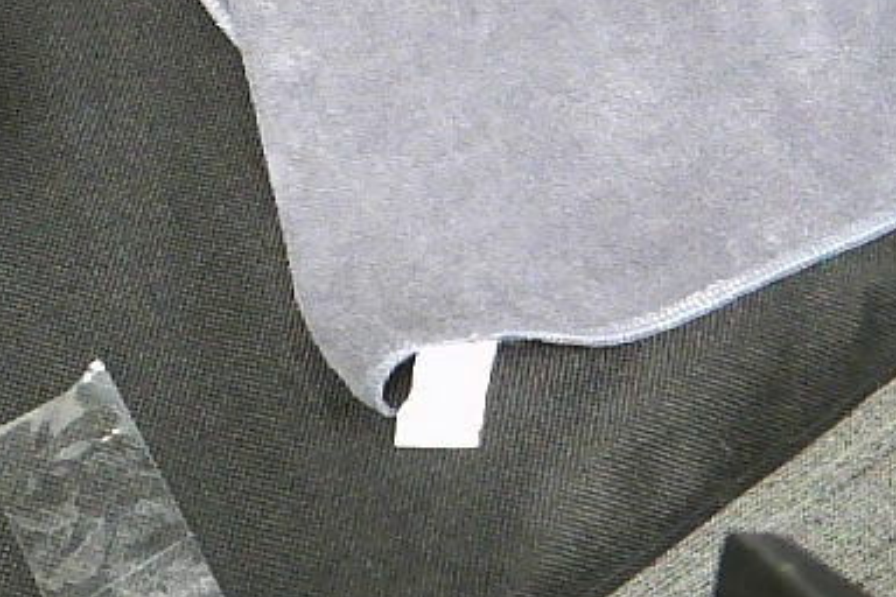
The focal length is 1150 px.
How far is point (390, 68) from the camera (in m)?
0.395
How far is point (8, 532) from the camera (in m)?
0.340
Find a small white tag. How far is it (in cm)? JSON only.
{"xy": [442, 411], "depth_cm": 34.9}
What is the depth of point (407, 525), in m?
0.342
